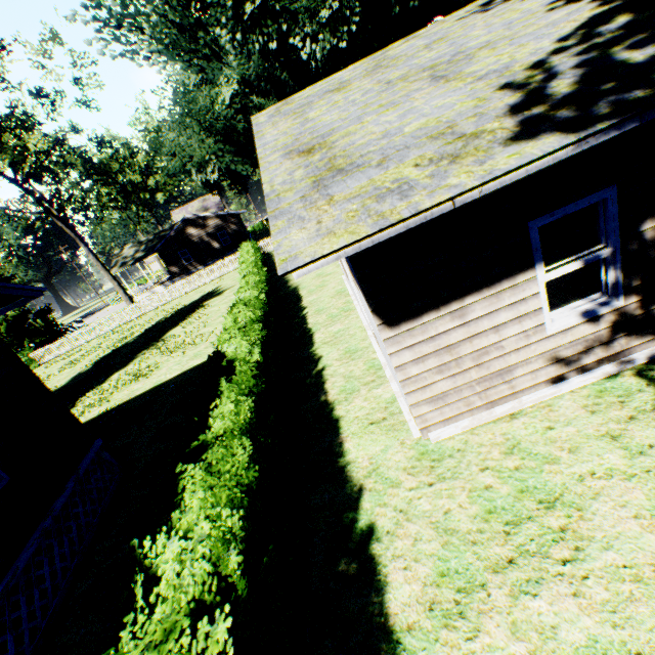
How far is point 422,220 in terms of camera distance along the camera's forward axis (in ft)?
8.39

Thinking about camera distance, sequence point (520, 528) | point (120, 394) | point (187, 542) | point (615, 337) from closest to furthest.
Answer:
point (187, 542) → point (520, 528) → point (615, 337) → point (120, 394)

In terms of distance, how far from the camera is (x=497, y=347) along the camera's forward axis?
449 centimetres

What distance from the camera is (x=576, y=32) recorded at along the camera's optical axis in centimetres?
371

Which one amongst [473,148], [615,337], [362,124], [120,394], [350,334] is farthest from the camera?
[120,394]

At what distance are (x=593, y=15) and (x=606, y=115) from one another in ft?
9.36

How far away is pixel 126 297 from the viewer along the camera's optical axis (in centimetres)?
3120

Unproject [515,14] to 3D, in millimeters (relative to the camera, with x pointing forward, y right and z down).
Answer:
(5215, 2990, -4979)

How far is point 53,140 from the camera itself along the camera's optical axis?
1025 inches

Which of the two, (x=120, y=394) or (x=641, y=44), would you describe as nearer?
(x=641, y=44)

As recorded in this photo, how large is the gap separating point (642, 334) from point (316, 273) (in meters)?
13.9

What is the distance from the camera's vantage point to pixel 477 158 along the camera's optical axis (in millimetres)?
2627

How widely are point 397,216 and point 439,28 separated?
22.9 ft

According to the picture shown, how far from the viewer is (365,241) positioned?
8.49 feet

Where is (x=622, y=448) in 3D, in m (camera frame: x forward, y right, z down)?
(3.87, 3.49, 1.43)

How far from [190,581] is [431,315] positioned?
368 centimetres

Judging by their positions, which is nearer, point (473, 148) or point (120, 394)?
point (473, 148)

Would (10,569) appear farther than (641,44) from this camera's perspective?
Yes

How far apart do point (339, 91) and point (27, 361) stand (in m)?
36.5

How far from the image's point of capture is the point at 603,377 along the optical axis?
4684 millimetres

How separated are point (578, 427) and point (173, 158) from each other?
4638cm

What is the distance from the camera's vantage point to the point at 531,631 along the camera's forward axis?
9.51ft

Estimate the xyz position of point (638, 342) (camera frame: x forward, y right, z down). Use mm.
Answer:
(4625, 4387, 210)
